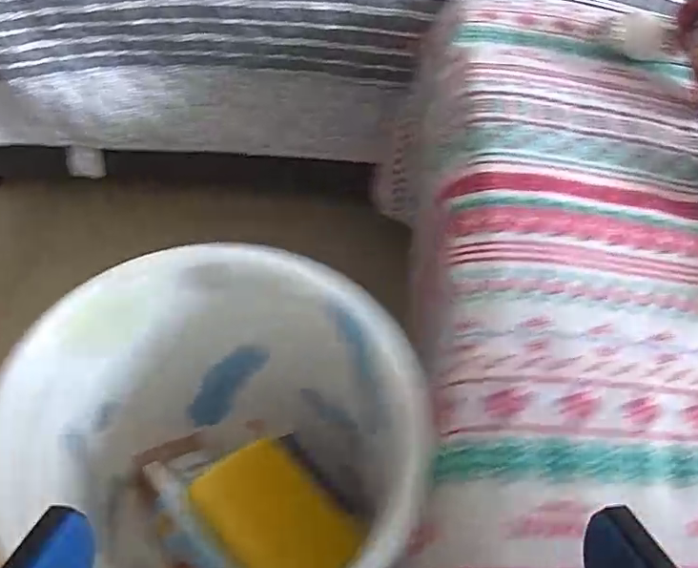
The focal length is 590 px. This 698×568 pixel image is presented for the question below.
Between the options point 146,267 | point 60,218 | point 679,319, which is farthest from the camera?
point 60,218

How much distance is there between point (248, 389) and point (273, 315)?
0.280 ft

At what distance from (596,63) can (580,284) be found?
215 mm

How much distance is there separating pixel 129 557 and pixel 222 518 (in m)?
0.095

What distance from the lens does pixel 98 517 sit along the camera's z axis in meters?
0.298

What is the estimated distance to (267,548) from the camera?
0.271m

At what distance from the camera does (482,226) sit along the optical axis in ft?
0.892

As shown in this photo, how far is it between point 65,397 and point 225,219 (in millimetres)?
482

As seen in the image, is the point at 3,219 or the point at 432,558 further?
the point at 3,219

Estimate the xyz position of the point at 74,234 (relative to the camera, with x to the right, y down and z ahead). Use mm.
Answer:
(-361, -72, 717)

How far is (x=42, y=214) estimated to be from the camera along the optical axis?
0.744 m

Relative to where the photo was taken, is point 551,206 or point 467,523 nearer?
point 467,523

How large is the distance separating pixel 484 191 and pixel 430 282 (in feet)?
0.178

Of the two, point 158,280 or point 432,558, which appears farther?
point 158,280

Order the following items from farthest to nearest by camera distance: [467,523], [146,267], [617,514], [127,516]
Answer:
[127,516] → [146,267] → [467,523] → [617,514]

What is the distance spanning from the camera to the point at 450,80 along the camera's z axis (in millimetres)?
366

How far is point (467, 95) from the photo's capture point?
1.124 ft

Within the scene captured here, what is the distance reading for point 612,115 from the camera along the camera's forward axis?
33.1 cm

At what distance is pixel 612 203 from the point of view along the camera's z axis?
0.913ft

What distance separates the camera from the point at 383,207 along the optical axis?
597 millimetres

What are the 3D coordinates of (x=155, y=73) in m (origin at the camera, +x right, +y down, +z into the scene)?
(-0.198, -0.224, 0.563)

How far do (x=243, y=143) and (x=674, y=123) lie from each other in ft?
1.436

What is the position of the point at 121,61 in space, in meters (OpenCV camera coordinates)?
(-0.235, -0.239, 0.554)
